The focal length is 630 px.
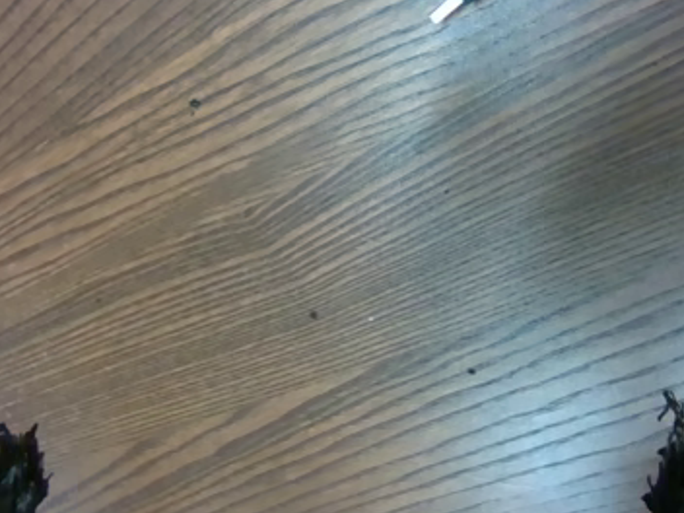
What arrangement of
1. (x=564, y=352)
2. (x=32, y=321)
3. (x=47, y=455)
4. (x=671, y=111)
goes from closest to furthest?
(x=671, y=111)
(x=564, y=352)
(x=32, y=321)
(x=47, y=455)

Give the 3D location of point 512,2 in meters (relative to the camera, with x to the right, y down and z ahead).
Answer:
(0.061, -0.091, 0.223)

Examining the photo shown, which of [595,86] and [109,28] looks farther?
[109,28]

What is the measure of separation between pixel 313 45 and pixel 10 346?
255 millimetres

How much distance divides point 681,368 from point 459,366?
90mm

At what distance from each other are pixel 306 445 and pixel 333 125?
0.543ft

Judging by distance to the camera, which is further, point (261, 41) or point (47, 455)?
point (47, 455)

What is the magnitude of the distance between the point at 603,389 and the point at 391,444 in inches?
4.05

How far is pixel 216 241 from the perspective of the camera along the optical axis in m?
0.298

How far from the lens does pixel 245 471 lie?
1.132 ft

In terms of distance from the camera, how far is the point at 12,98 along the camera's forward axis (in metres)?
0.306

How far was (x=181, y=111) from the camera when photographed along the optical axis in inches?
11.01

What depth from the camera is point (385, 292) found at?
281 mm

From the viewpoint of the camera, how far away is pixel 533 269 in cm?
25.6

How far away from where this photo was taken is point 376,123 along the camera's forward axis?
0.254 meters

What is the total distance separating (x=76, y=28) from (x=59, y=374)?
0.193 metres

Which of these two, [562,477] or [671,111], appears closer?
[671,111]

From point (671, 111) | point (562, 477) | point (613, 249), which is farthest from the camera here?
point (562, 477)

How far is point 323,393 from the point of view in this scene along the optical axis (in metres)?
0.310

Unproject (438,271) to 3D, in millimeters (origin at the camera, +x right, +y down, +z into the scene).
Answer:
(41, 6, 269)

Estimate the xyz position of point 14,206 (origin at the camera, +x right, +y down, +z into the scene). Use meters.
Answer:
(-0.171, -0.026, 0.330)

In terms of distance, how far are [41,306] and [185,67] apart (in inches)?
6.51

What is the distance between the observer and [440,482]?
1.009 ft
